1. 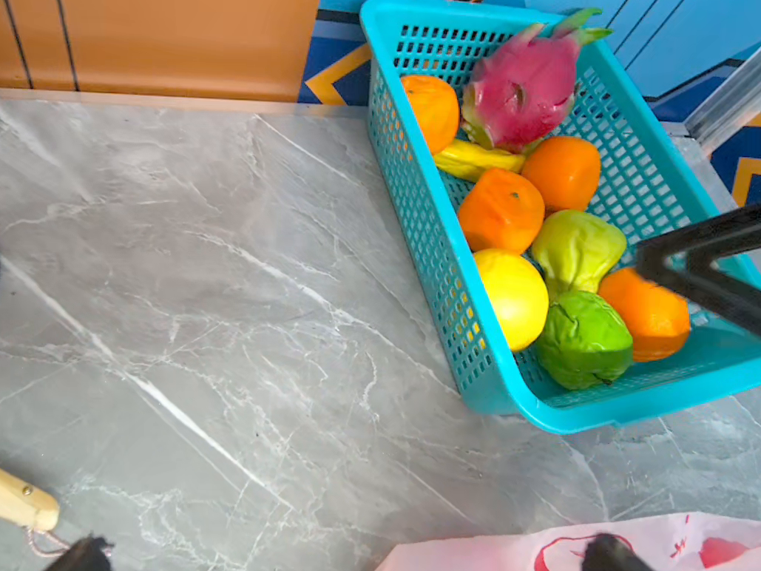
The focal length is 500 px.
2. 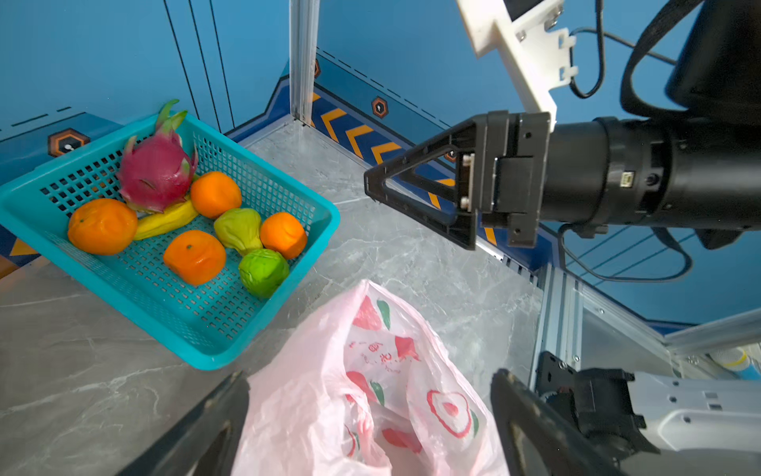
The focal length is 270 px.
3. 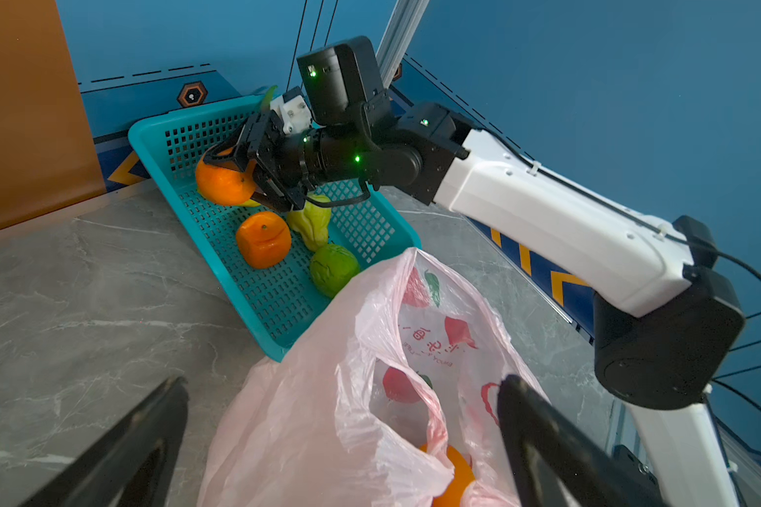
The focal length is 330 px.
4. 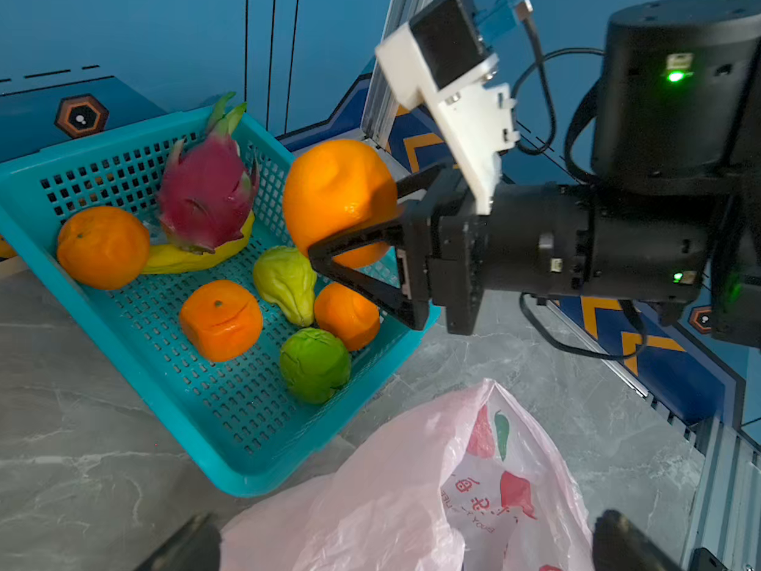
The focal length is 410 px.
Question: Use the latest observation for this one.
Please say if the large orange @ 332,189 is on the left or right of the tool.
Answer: Left.

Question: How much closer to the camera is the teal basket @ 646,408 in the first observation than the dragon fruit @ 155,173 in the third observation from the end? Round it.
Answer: 3 inches.

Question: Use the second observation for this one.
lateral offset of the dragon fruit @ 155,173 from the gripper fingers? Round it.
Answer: Left by 12 inches.

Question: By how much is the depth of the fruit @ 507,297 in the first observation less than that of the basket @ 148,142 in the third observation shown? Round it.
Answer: 3 inches.

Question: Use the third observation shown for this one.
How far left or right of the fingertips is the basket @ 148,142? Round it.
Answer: Left by 10 inches.

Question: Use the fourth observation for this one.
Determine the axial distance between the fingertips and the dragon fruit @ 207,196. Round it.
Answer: Approx. 14 inches.

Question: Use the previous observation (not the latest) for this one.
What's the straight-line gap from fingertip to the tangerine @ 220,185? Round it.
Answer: Approx. 14 inches.

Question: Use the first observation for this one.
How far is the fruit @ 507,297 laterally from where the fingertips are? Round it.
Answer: Right by 5 inches.

